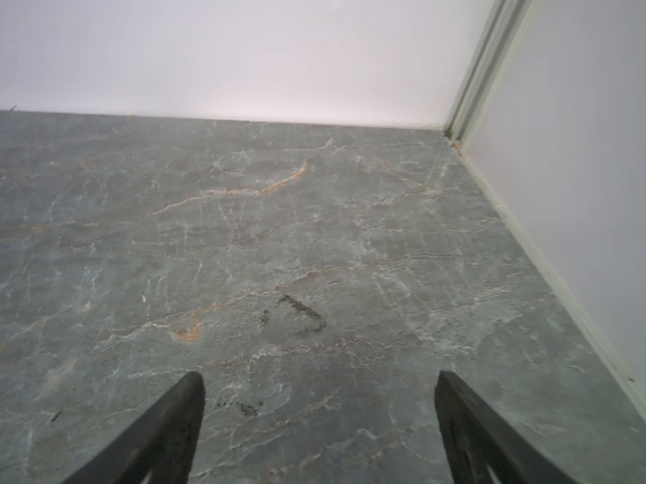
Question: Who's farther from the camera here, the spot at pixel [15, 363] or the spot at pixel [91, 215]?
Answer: spot at pixel [91, 215]

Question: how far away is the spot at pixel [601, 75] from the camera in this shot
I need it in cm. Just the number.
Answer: 25.6

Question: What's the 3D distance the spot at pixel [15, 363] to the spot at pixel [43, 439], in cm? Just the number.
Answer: 5.5

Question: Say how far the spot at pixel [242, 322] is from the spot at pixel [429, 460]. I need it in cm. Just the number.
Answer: 14.2

